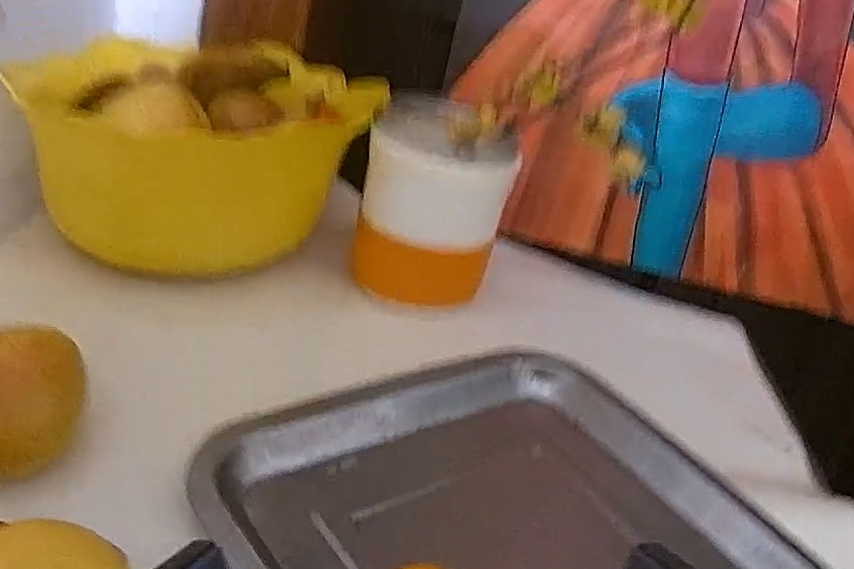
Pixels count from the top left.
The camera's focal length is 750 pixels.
To place the yellow bowl at pixel x=178, y=208 at the metal tray at pixel x=526, y=379, the robot would have to move it horizontally to the right in the image.
Which way the white-and-orange cup moves to reach the yellow bowl at pixel x=178, y=208, left or right in the image: left.
Sliding the metal tray at pixel x=526, y=379 over to the yellow bowl at pixel x=178, y=208 would move it in the image in this vertical direction: up.
Along the image's vertical axis, the metal tray at pixel x=526, y=379 is displaced from the white-and-orange cup in this direction: down.
